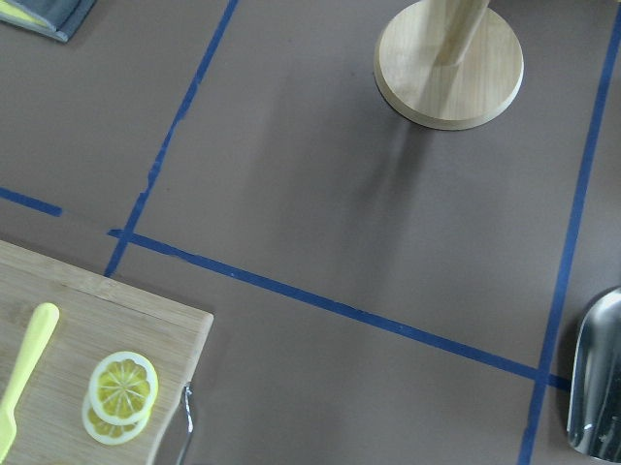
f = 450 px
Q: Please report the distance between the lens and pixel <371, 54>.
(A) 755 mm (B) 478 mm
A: (B)
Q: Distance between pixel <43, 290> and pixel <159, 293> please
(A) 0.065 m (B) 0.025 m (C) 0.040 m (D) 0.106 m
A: (D)
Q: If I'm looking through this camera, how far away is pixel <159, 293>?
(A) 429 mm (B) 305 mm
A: (A)
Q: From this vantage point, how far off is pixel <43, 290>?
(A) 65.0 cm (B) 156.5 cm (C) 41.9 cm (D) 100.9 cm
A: (C)
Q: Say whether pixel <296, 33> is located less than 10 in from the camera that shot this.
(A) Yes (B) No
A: (B)
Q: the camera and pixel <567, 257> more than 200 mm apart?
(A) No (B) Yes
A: (B)
